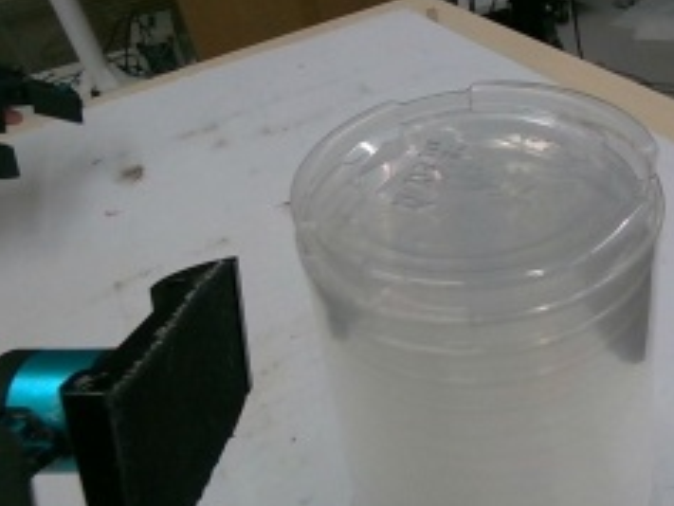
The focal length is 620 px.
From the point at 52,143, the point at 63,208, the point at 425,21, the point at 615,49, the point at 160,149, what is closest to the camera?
the point at 63,208

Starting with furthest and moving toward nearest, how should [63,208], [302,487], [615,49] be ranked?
1. [615,49]
2. [63,208]
3. [302,487]

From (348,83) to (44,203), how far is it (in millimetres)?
272

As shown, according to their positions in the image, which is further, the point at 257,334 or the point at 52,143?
the point at 52,143

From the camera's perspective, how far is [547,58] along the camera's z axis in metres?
0.563

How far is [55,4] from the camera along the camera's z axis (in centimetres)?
216.2

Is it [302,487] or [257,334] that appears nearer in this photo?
[302,487]

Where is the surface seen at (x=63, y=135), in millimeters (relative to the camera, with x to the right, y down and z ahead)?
(-250, -109, 610)

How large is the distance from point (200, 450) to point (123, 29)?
2.557 metres

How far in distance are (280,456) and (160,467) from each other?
0.687 ft

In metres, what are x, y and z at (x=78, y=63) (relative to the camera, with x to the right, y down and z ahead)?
(-0.978, -0.724, 2.515)

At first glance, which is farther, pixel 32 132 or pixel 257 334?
pixel 32 132

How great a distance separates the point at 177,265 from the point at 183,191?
0.094 meters

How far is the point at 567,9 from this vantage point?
2.216m

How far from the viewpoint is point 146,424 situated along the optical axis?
7.3 centimetres

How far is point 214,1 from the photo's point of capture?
6.510 feet

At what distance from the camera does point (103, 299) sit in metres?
0.395

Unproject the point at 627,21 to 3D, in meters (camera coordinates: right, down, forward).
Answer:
(1.056, -0.846, 2.143)

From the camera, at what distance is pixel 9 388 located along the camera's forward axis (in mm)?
76

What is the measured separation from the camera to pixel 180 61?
7.751 feet

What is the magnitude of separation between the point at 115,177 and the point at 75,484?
0.947ft

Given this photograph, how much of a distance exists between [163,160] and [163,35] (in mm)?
1960

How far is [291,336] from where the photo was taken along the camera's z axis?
332 mm
